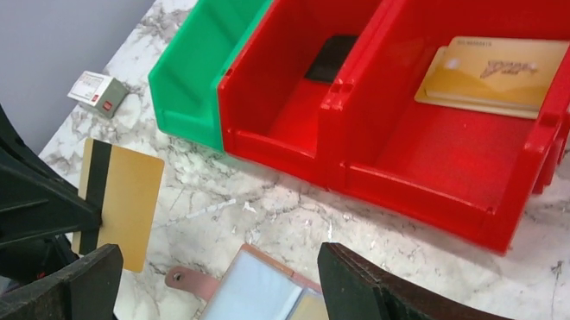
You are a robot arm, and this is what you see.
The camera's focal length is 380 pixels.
Is the gripper's horizontal pixel coordinate larger or smaller than the gold card seen at (x=121, y=173)'s, when x is measured from the left edge of the camera image? Larger.
If one sentence says the yellow credit card seen at (x=495, y=72) is not left of centre and another says the yellow credit card seen at (x=495, y=72) is not right of centre, which sentence is correct, the second or the first? The first.
If air were blown at the gold card seen at (x=121, y=173) from the photo's middle outward, which way would the gold card seen at (x=121, y=173) be pushed, right or left? Left.
If x were measured leftward from the right edge, which of the yellow credit card seen at (x=495, y=72) and the image centre would have the higher x, the centre or the object? The centre.
